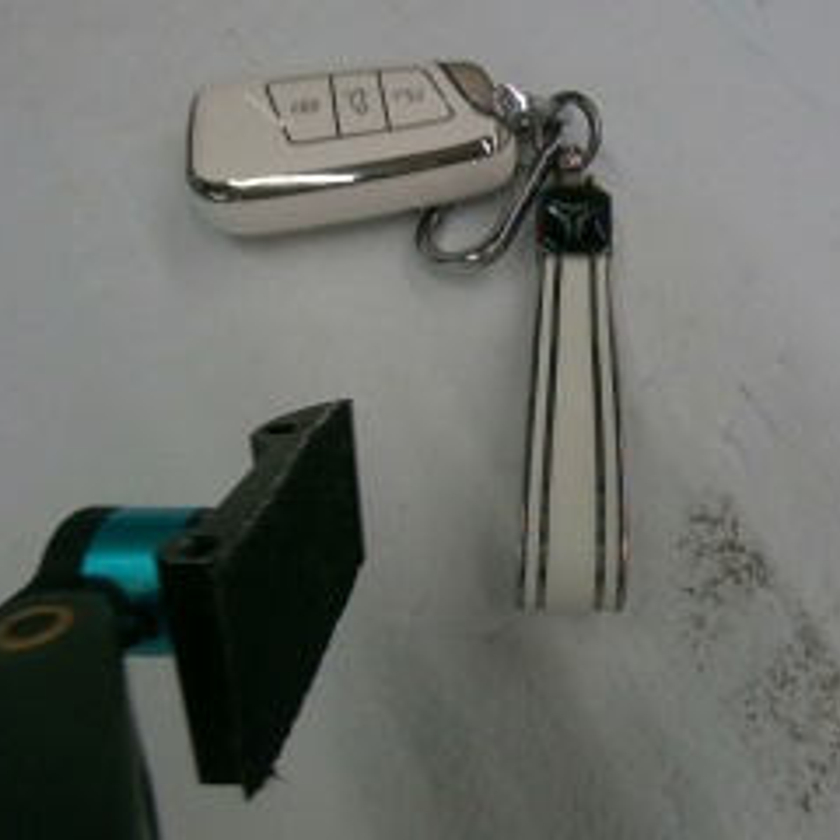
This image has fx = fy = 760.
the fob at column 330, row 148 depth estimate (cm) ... 15.2
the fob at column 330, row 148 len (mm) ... 64
